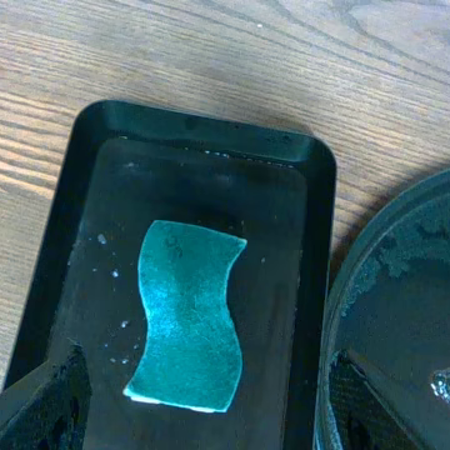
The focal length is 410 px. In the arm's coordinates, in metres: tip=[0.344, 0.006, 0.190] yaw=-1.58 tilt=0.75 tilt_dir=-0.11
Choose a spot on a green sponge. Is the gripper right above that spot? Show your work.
Green sponge: pixel (186, 376)
Spot straight below the gripper: (183, 354)
Error right in the picture ≈ 0.002 m
Error up in the picture ≈ -0.013 m
Picture right, in the arm's axes = (cos(yaw), sin(yaw)) = (cos(-1.58), sin(-1.58)) = (-0.009, -1.000)
Picture up, in the arm's axes = (-sin(yaw), cos(yaw)) = (1.000, -0.009)
Move = error right × picture right + error up × picture up = 0.002 × (-0.009, -1.000) + (-0.013) × (1.000, -0.009) = (-0.013, -0.002) m
Target = tip + move = (0.344, 0.006) + (-0.013, -0.002) = (0.331, 0.004) m
Length of the move = √((-0.013)² + (-0.002)²) = 0.013 m
Lined up (within 0.02 m)? 0.013 < 0.02, so yes
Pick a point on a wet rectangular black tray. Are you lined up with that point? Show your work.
Wet rectangular black tray: pixel (236, 179)
Spot straight below the gripper: (183, 354)
Error right in the picture ≈ 0.040 m
Error up in the picture ≈ 0.130 m
Picture right, in the arm's axes = (cos(yaw), sin(yaw)) = (cos(-1.58), sin(-1.58)) = (-0.009, -1.000)
Picture up, in the arm's axes = (-sin(yaw), cos(yaw)) = (1.000, -0.009)
Move = error right × picture right + error up × picture up = 0.040 × (-0.009, -1.000) + 0.130 × (1.000, -0.009) = (0.130, -0.041) m
Target = tip + move = (0.344, 0.006) + (0.130, -0.041) = (0.474, -0.035) m
Length of the move = √(0.130² + (-0.041)²) = 0.136 m
Lined up (within 0.02 m)? 0.136 ≥ 0.02, so no
